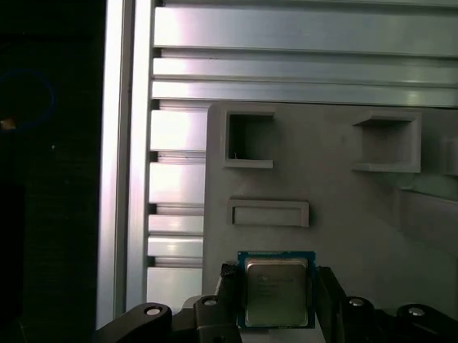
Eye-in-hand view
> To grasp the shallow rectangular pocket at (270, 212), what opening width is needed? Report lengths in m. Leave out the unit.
0.018
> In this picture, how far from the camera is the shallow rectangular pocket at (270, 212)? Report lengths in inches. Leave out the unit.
9.0
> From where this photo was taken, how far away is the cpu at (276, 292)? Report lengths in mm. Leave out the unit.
148
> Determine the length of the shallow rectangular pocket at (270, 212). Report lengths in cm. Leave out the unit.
5.5
